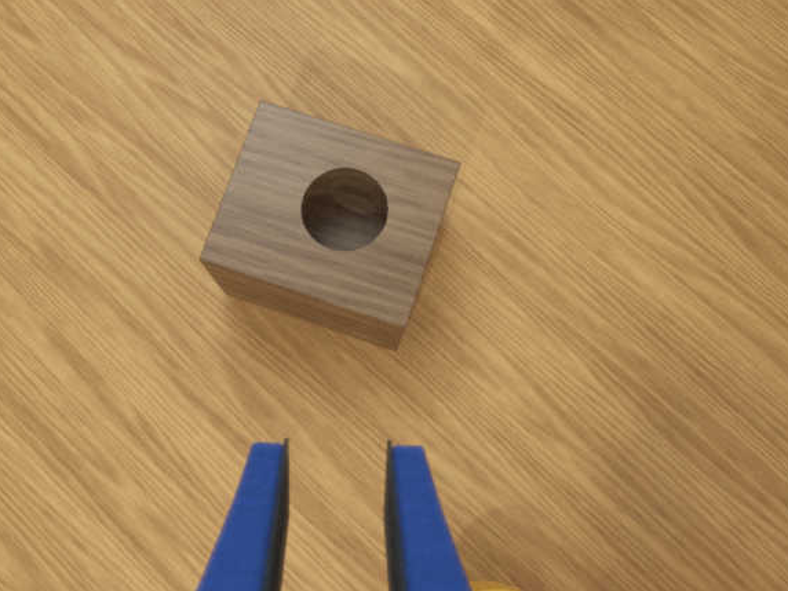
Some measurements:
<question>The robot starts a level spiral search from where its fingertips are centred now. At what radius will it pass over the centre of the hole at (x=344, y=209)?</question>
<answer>4.0 inches</answer>
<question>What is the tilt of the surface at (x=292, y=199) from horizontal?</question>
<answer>0°</answer>
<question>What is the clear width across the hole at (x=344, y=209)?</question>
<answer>1.4 inches</answer>
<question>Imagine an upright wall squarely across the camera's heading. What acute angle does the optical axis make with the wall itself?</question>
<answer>13°</answer>
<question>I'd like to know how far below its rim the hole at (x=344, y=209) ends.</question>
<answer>1.2 inches</answer>
